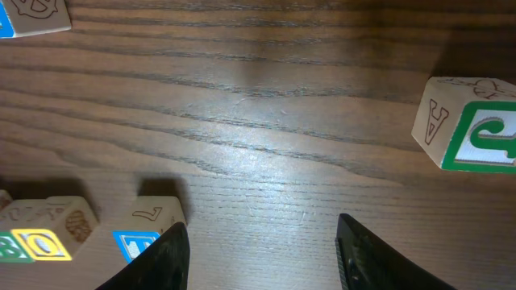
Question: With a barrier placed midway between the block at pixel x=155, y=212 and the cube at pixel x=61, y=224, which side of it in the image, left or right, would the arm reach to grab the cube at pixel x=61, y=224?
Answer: Left.

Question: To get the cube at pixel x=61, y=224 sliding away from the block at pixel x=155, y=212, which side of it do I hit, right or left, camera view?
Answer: Right.

